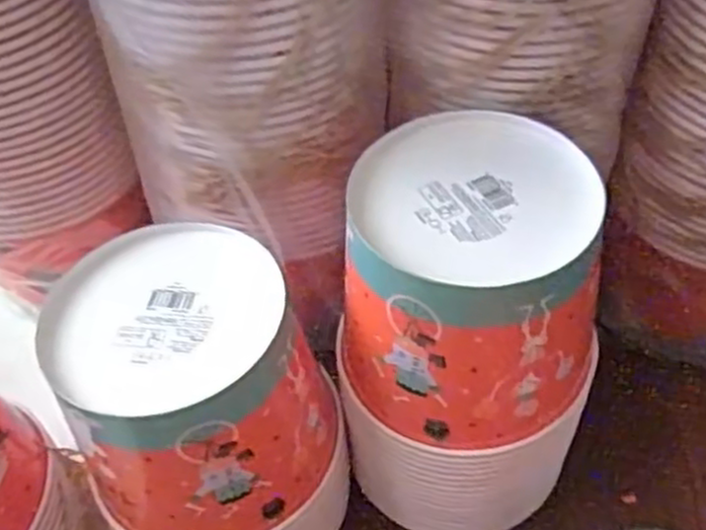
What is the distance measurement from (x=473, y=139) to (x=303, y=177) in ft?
0.365

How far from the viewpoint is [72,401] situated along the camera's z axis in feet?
1.207

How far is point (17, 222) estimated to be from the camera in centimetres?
54.9

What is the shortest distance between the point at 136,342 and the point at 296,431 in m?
0.100

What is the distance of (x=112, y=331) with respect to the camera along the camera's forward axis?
1.316ft

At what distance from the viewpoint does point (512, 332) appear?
1.180 feet

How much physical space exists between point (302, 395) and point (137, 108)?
19.9 cm

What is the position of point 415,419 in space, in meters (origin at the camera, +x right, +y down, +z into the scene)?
(0.035, 0.087, 0.414)

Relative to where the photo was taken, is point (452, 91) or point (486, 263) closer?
point (486, 263)

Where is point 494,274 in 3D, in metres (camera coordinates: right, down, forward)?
(0.067, 0.005, 0.346)

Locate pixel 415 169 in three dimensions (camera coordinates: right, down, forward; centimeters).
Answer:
(3.4, -5.2, 40.3)

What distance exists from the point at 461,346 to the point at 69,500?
0.302 meters

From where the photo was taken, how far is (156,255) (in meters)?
0.430

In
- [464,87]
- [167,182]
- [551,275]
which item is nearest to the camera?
[551,275]

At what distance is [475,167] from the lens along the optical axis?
0.402 m

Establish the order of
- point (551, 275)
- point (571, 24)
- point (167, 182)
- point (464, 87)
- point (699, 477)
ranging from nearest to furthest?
point (551, 275), point (571, 24), point (464, 87), point (167, 182), point (699, 477)

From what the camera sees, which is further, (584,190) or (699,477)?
(699,477)

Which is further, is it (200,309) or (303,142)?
(303,142)

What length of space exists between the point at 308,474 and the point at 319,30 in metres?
0.257

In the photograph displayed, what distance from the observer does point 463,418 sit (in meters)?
0.399

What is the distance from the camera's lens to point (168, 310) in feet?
1.346

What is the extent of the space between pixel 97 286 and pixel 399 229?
0.176m

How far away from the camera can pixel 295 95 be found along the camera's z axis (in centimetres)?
42.4
